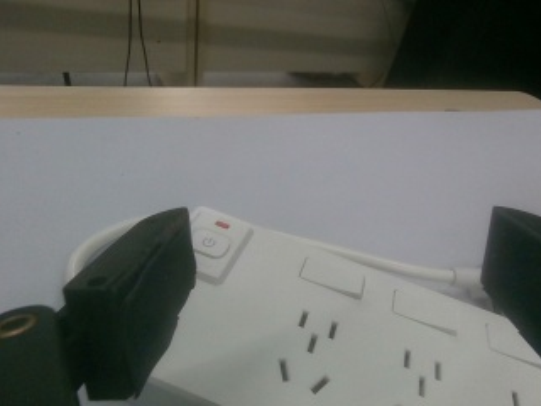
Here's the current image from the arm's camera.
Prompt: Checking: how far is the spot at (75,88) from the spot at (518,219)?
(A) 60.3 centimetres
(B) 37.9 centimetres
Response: B

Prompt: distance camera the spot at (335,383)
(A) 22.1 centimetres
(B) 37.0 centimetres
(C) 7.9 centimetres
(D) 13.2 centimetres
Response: D

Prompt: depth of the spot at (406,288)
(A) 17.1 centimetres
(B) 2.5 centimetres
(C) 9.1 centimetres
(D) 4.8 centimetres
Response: A

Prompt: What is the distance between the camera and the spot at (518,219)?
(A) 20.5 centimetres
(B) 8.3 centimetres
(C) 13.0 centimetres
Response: B

